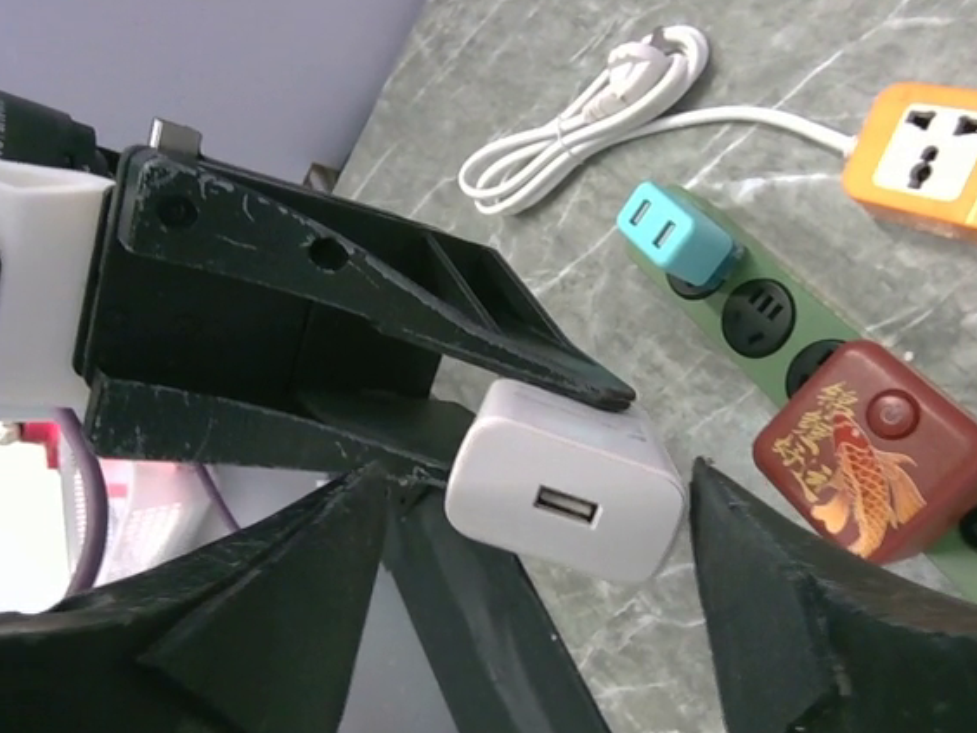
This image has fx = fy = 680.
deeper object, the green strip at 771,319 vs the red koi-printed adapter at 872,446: The green strip
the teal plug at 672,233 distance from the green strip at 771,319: 60mm
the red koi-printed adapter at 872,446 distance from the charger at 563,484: 123mm
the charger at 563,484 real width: 46mm
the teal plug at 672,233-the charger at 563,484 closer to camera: The charger
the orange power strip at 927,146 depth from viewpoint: 267mm
